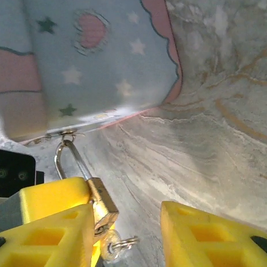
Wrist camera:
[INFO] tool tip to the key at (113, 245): 3.4 centimetres
